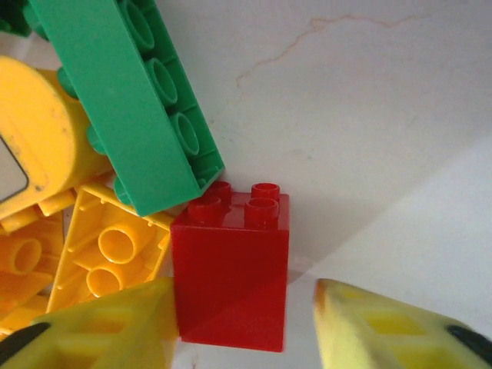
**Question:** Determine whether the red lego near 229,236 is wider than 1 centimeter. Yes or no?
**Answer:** yes

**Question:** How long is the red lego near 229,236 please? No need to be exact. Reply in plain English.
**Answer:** Physically, the red lego near 229,236 is about 5 centimeters in length.

